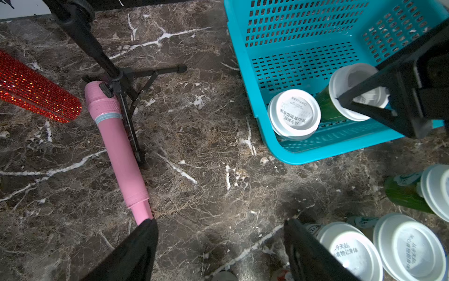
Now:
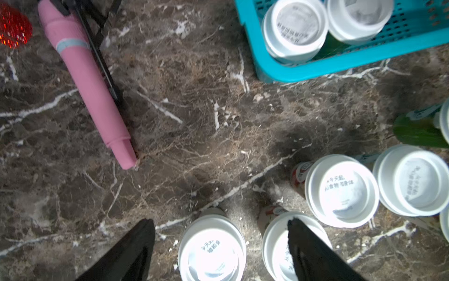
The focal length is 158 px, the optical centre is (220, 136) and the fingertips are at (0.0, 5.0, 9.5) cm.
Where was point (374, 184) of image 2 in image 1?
[376, 253]
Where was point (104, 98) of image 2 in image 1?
[130, 162]
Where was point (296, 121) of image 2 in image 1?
[299, 183]
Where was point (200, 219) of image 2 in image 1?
out of view
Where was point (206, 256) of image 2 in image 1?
out of view
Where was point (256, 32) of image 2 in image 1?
[263, 115]
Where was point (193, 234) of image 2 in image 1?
out of view
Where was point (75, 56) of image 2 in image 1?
[110, 126]
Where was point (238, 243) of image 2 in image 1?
out of view
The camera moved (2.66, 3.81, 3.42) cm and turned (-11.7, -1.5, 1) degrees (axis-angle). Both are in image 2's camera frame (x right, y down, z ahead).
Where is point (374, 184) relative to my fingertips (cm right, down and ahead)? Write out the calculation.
Match in image 1: (376, 253)
Lens distortion: small, but non-square pixels can throw off triangulation
Depth ≈ 16.1 cm
Right of the camera ≈ 15.8 cm
Down from the camera ≈ 4.6 cm
Offset = (right, down, depth) − fingertips = (15.8, 4.6, 16.1) − (0.0, 5.0, 9.5) = (15.8, -0.4, 6.6) cm
Between the fingers? no
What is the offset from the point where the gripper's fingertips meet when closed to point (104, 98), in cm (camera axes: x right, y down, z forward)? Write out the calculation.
Match in image 1: (130, 162)
Lens distortion: small
Without the rotation = (130, 162) rotated by (11.7, 1.5, -1) degrees = (137, 131)
Shift in x = 137 − 104 = 33 px
Pixels from centre = 137 − 220 = -83 px
Depth = (focal length × move right − pixels from centre × move ahead) / shift = (158 × 2.66 − (-83) × 3.42) / 33 = (420.28 − (-283.86)) / 33 = 704.14 / 33 = 21.3 cm
Right of the camera ≈ -15.7 cm
Down from the camera ≈ -4.8 cm
Offset = (right, down, depth) − fingertips = (-15.7, -4.8, 21.3) − (0.0, 5.0, 9.5) = (-15.7, -9.8, 11.8) cm
Between the fingers? no
